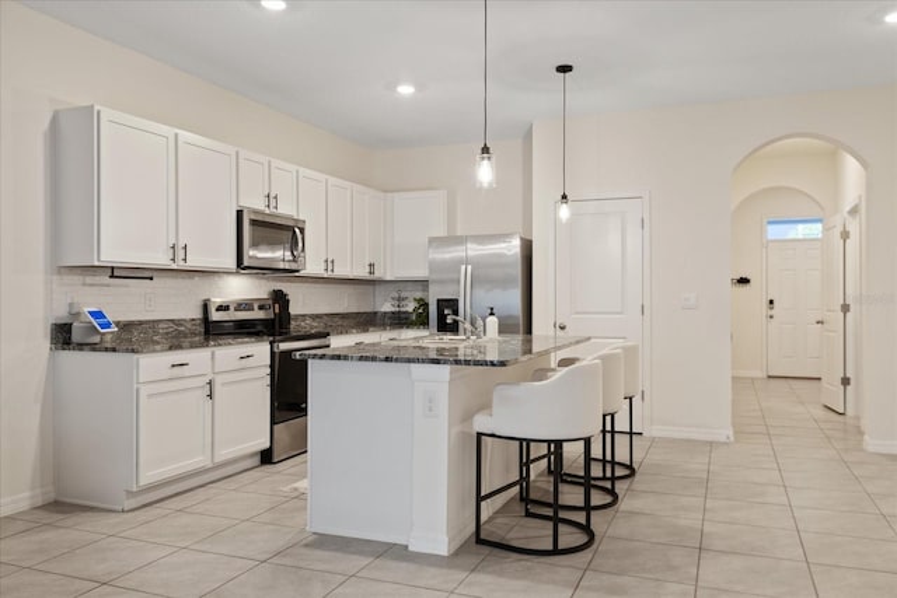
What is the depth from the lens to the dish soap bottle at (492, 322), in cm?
429.9
